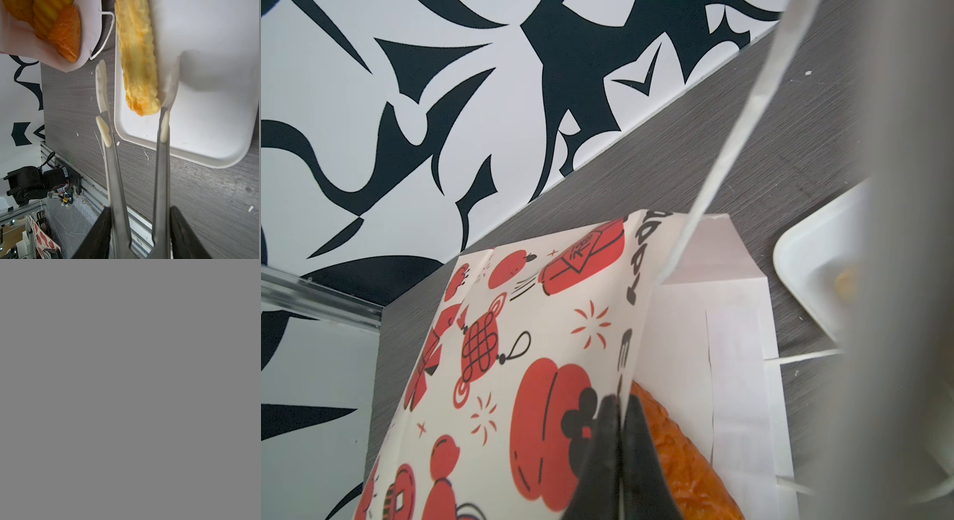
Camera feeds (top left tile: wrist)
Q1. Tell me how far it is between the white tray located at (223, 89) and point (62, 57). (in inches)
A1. 13.8 in or so.

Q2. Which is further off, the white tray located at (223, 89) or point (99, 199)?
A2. The farther one is point (99, 199).

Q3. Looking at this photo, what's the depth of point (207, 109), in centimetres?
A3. 17.4 cm or so.

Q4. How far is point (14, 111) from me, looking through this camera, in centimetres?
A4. The depth is 66.5 cm.

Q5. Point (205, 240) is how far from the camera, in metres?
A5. Its depth is about 0.191 m.

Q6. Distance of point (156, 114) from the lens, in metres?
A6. I'd estimate 0.231 m.

